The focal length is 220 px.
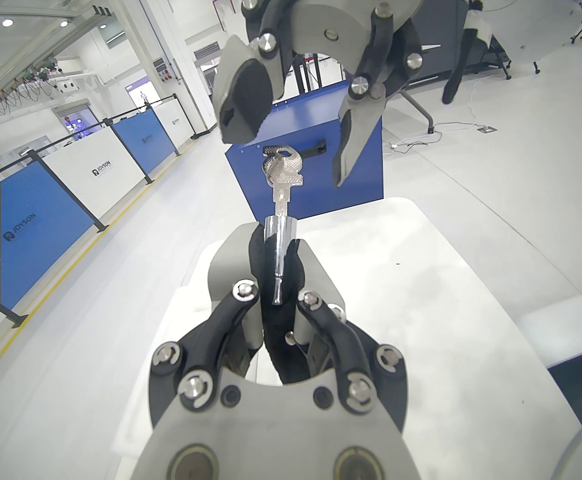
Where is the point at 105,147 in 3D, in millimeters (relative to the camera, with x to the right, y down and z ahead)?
(-2755, -1558, 3309)

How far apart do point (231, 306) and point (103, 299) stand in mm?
2243

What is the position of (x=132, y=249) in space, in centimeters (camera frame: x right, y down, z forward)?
(-152.9, 4.8, 224.6)

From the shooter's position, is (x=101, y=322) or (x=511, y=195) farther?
(x=101, y=322)

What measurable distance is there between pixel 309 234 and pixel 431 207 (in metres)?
1.235

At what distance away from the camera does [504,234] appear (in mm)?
1053

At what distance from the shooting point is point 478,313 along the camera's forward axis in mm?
305

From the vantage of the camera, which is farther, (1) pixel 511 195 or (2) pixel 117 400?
(1) pixel 511 195

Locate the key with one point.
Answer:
[283,170]

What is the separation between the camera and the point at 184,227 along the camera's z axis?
2231 mm

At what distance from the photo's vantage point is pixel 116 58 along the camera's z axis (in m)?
4.663

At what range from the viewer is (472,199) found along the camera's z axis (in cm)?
130.2

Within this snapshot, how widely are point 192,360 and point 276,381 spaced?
31.3 cm

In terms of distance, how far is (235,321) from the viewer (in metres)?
0.082

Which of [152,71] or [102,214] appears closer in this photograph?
[102,214]

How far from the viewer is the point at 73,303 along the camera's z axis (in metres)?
1.857

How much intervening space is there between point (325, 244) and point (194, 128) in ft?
21.964

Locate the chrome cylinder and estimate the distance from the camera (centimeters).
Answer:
(278,235), 12.2 centimeters

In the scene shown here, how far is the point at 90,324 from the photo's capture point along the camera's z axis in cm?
156.5
